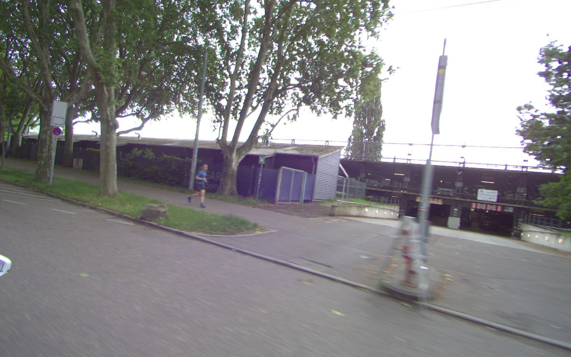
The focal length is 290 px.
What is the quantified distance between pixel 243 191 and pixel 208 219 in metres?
9.61

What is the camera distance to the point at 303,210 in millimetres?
16798

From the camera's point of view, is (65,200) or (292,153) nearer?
(65,200)

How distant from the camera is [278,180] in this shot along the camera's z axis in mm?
17679

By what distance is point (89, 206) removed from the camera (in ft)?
34.0

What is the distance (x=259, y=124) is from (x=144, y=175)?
457 inches

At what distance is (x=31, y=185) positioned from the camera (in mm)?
14742

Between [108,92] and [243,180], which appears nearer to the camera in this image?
[108,92]

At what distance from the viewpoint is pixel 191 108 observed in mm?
31521

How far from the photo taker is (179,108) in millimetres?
34769

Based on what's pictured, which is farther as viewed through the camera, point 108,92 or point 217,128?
point 217,128

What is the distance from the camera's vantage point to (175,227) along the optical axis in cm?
823

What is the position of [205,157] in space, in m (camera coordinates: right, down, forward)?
(-7.71, -2.67, 27.87)

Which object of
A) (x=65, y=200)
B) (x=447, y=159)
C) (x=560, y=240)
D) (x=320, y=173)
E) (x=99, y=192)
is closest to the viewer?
(x=65, y=200)

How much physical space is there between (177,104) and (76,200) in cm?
2432

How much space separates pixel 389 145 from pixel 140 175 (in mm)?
25358

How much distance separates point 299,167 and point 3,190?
1657cm

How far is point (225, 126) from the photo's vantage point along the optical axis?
61.8 feet

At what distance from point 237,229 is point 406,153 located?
2742 cm

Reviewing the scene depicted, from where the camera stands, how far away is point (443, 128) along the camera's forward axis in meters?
6.69

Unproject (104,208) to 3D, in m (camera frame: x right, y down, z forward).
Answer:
(-6.24, 0.73, 10.05)

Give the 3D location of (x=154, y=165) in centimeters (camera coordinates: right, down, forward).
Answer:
(-1078, -162, 2396)

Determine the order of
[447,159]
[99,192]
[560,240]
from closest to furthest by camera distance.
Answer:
[99,192] → [560,240] → [447,159]
